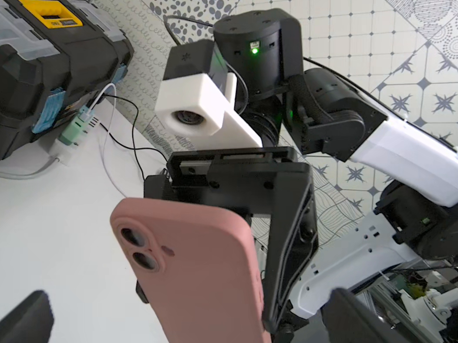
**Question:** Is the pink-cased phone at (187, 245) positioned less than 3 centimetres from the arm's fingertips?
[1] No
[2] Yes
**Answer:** [1]

